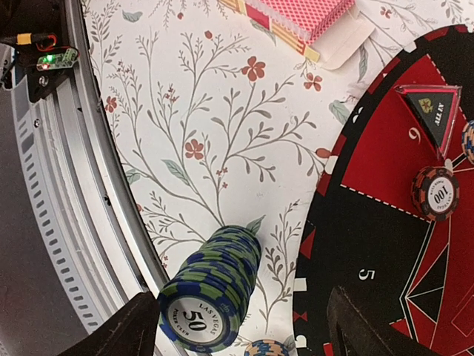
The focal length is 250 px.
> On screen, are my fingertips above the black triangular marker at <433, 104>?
no
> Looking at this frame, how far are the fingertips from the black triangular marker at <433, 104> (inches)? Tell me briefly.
roughly 7.8 inches
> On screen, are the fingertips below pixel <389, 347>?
no
